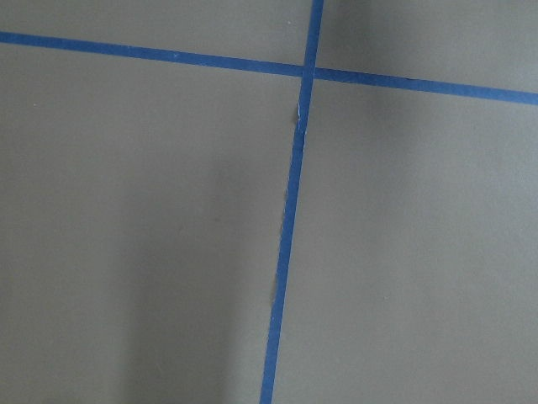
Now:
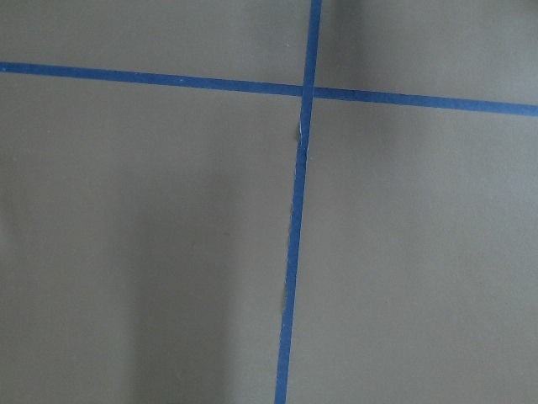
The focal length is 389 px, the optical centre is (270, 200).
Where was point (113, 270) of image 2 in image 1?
[96, 253]
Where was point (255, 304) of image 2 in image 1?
[243, 295]
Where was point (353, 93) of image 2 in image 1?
[356, 75]
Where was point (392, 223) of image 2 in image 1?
[393, 215]
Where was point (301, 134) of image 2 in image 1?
[299, 116]
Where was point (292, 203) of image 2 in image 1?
[287, 189]
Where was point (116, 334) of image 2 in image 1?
[96, 320]
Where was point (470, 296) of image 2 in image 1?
[473, 296]
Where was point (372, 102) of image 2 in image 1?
[376, 85]
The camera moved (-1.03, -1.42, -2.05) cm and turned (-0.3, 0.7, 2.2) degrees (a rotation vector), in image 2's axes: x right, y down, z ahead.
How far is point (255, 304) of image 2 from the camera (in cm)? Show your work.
Match in image 1: (243, 295)
Lens distortion: small
Corrected for the turn = (243, 295) rotated by (0.3, -0.7, -2.2) degrees = (242, 294)
Parallax in x = 242 - 255 = -13 px
Pixels from centre = 242 - 270 = -28 px
Depth = (focal length × move right - pixels from centre × move ahead) / parallax = (389 × (-1.03) - (-28) × (-2.05)) / (-13) = (-400.67 - 57.4) / (-13) = -458.07 / (-13) = 35.2 cm
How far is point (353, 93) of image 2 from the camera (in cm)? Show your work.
Match in image 1: (356, 75)
Lens distortion: small
Corrected for the turn = (356, 75) rotated by (0.3, -0.7, -2.2) degrees = (346, 70)
Parallax in y = 70 - 93 = -23 px
Pixels from centre = 70 - 200 = -130 px
Depth = (focal length × move down - pixels from centre × move ahead) / parallax = (389 × (-1.42) - (-130) × (-2.05)) / (-23) = (-552.38 - 266.5) / (-23) = -818.88 / (-23) = 35.6 cm
